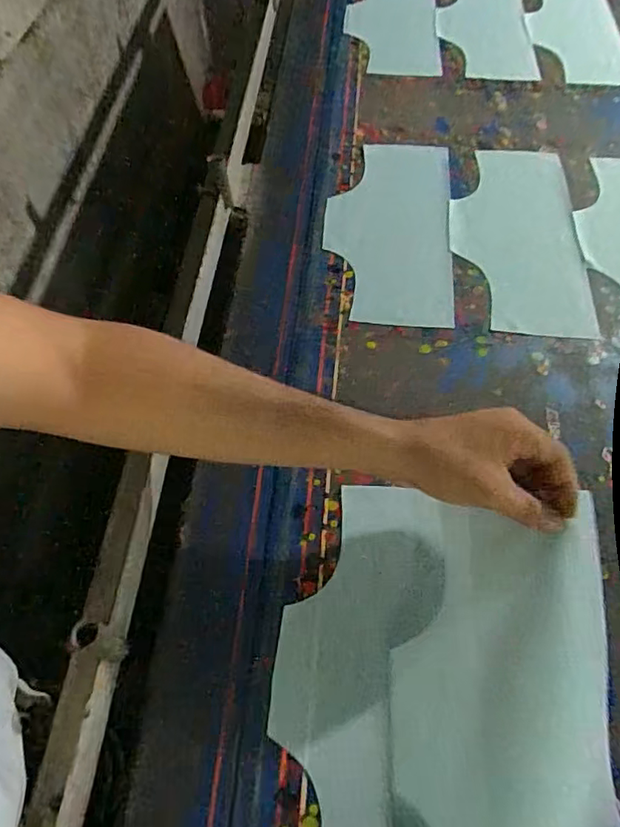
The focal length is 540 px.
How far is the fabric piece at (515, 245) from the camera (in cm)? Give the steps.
Edge pixels: (492, 151), (536, 336)
Actual span ~ 23.2 cm
Apparent span = sqrt((536 - 492)**2 + (336 - 151)**2) = 190 px
Distance = focal length * actual span / apparent span = 540 * 23.2 / 190 = 65.9 cm
